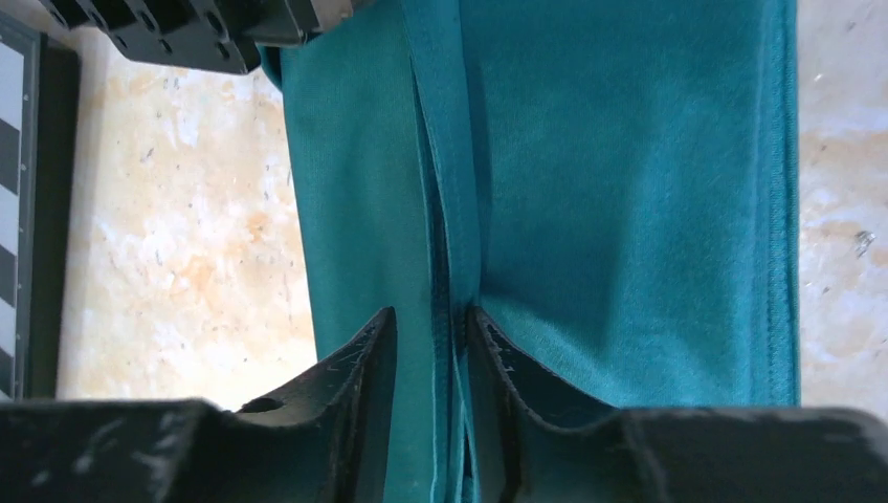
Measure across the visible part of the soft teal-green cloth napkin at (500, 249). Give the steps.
Real size ≈ 16.2 cm
Edge pixels: (305, 252), (795, 245)
Size in the image = √((795 − 305)² + (252 − 245)²) = 490 px
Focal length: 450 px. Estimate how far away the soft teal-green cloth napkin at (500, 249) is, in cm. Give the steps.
Distance = focal length × real size / size in the image = 450 × 16.2 / 490 = 14.9 cm
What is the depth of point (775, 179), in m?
0.119
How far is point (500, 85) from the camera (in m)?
0.139
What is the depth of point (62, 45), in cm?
21.0
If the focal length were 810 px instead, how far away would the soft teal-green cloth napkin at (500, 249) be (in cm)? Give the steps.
Distance = focal length × real size / size in the image = 810 × 16.2 / 490 = 26.8 cm
